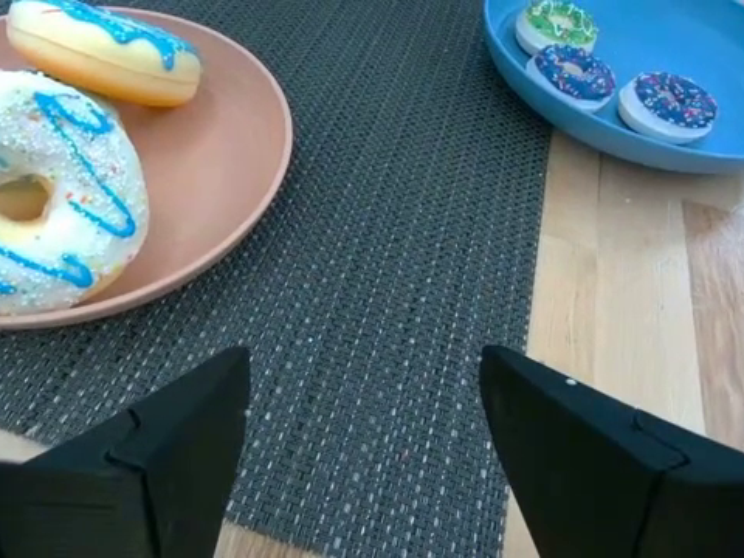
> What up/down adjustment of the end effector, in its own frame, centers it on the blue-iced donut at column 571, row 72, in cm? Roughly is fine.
Up by 7 cm.
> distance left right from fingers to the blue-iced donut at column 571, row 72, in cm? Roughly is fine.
Right by 12 cm.
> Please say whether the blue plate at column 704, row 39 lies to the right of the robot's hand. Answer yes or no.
Yes.
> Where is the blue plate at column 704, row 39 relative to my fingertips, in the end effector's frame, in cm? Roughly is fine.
Right by 23 cm / up by 9 cm / forward by 26 cm.
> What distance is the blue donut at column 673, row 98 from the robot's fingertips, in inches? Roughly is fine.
10 in.
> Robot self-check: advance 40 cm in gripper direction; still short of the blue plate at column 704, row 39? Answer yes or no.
No.
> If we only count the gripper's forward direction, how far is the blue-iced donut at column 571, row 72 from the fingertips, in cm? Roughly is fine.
19 cm.
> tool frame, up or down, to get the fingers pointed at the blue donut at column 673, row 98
Up.
